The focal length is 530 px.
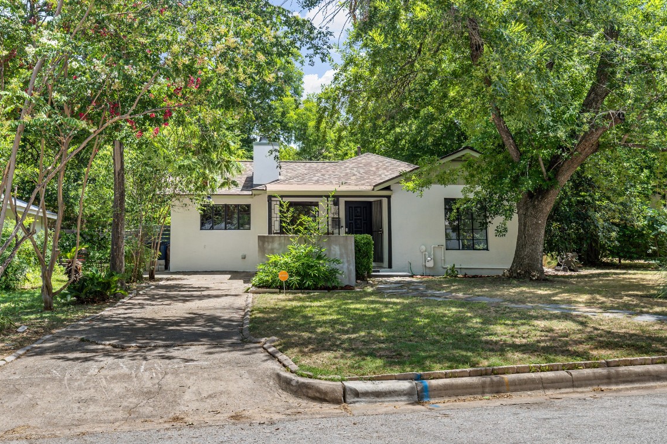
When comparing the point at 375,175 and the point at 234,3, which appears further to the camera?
the point at 375,175

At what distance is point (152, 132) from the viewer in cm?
1229

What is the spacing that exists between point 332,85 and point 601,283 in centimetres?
856

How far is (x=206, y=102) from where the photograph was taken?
9.65 meters

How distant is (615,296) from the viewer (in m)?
11.2

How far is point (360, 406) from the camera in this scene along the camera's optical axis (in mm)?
5166

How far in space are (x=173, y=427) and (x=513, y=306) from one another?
7176mm

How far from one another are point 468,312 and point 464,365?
3478 mm

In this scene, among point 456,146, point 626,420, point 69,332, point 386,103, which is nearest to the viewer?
point 626,420

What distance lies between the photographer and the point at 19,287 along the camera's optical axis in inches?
569

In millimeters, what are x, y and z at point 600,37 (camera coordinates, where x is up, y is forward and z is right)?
(3831, 11081, 5529)

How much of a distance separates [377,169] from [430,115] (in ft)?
13.5

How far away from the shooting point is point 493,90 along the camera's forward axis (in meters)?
9.39

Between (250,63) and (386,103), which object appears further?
(386,103)

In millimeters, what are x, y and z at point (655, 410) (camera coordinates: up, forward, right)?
(-1693, 4800, 2885)

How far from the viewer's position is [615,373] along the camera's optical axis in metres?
5.82

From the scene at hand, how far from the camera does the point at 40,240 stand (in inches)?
624

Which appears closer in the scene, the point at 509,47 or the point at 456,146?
the point at 509,47

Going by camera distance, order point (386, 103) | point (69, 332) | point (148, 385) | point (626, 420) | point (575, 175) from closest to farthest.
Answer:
point (626, 420) < point (148, 385) < point (69, 332) < point (386, 103) < point (575, 175)

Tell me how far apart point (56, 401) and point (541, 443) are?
4385mm

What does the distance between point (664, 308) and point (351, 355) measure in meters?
6.34

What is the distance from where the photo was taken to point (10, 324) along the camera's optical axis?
8510mm

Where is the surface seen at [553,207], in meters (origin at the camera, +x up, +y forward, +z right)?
(0.46, 17.52, 7.22)
